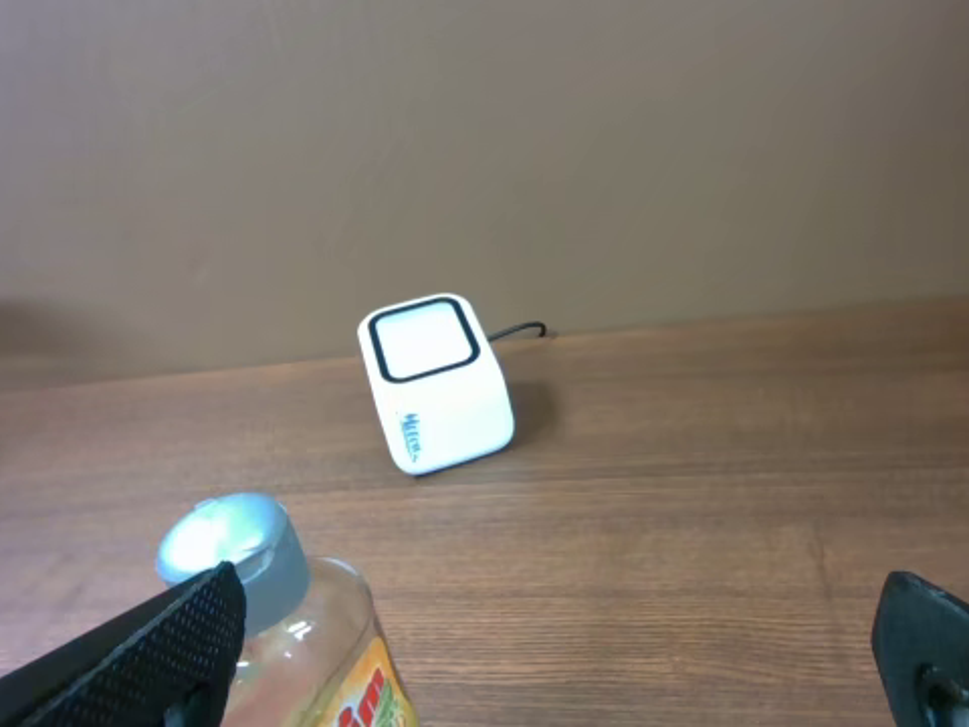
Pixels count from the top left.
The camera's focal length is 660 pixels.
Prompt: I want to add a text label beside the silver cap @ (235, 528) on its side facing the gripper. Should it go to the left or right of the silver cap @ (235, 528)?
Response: right

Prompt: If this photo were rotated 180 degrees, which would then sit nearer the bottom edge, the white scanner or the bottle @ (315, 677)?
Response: the white scanner

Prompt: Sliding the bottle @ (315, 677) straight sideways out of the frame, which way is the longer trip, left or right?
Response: right

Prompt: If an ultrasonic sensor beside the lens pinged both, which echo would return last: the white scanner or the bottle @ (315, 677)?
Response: the white scanner

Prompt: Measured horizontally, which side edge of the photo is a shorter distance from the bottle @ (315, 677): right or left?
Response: left

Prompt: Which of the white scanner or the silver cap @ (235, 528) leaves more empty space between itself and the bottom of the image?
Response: the white scanner

